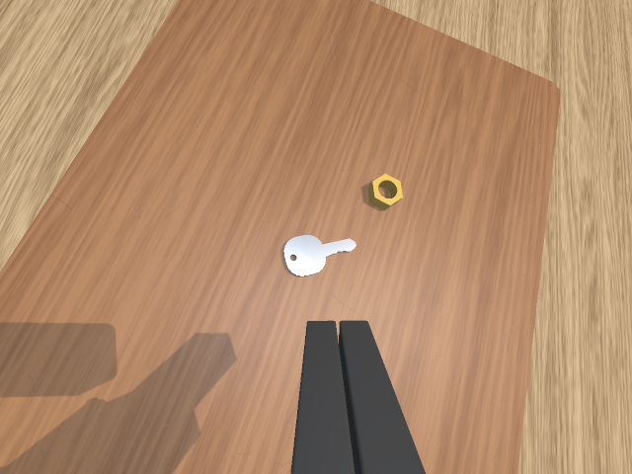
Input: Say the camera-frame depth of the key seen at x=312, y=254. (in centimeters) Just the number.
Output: 20.5
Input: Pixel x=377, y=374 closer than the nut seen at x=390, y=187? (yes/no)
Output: yes
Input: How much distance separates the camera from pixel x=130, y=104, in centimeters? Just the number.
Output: 21.4
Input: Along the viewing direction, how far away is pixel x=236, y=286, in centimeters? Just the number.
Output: 19.5
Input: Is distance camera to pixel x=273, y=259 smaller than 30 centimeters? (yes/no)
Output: yes
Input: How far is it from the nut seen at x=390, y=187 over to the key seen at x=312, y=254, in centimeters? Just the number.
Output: 7.1
